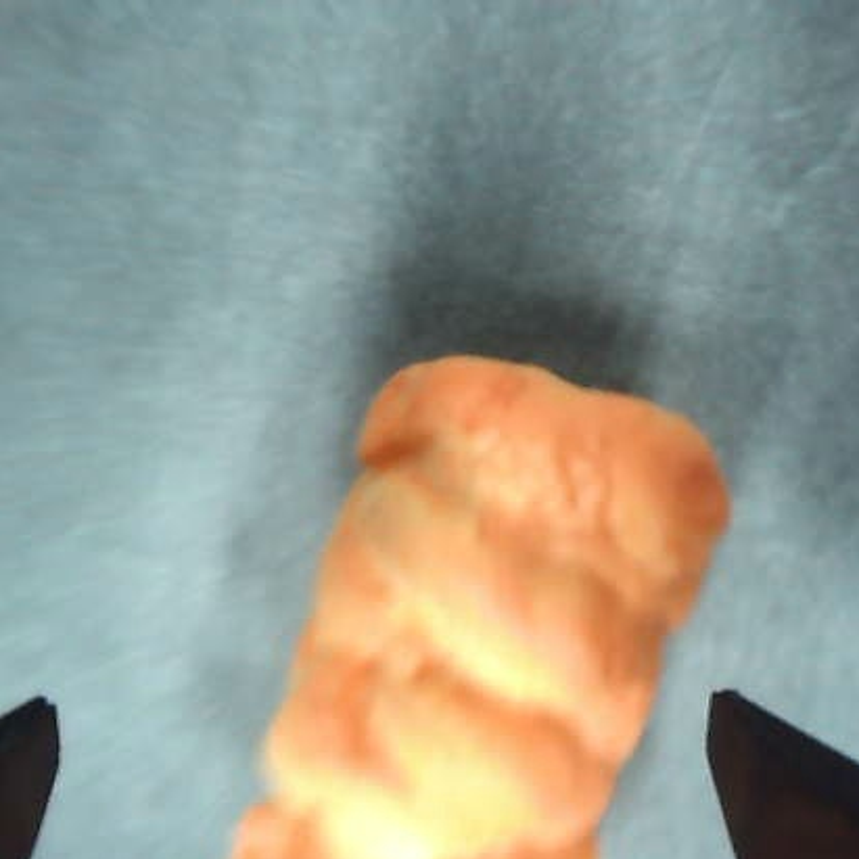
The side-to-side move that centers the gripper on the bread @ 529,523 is 18 millimetres right.
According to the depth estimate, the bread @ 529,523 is 124 millimetres from the camera.
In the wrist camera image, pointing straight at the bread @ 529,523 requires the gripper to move up.
